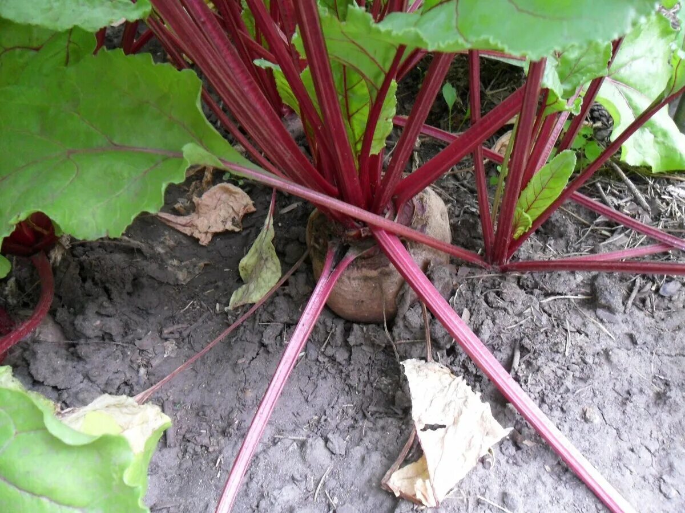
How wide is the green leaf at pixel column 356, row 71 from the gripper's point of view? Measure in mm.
90 mm
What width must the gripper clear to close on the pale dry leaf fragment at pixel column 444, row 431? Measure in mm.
57 mm
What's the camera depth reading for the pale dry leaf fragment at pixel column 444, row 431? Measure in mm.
486 mm
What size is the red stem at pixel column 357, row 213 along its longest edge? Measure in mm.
185 mm
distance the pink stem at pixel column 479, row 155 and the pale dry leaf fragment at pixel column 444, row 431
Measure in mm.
200 mm
